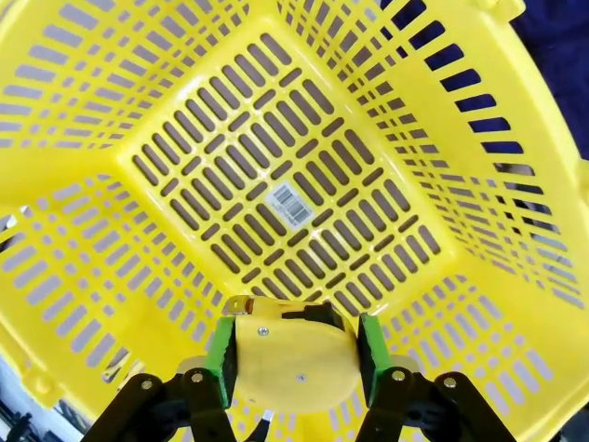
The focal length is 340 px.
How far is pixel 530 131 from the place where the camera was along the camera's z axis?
105 mm

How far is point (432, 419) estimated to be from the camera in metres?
0.09

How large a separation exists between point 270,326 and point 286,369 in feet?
0.07

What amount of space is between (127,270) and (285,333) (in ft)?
0.48

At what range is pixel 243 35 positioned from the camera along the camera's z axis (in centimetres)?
24.6

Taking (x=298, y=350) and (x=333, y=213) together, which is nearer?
(x=298, y=350)

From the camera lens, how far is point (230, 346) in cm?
11.8

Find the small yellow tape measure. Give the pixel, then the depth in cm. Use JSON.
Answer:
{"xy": [292, 365], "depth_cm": 12.6}

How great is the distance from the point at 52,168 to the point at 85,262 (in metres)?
0.07

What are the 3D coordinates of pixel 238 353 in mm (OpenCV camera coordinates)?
(-22, 52, 126)

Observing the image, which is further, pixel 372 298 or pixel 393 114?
pixel 372 298

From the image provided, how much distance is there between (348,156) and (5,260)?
25.6 centimetres

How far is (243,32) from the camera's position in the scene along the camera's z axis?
244 millimetres

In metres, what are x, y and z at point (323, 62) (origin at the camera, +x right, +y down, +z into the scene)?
(0.022, -0.124, 0.244)

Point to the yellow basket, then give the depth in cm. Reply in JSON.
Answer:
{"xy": [276, 137], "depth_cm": 27.0}

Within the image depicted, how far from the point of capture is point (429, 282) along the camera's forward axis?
296 millimetres

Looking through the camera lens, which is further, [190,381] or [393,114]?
[393,114]

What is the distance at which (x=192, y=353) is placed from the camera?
21.5cm

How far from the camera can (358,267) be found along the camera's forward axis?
0.980ft
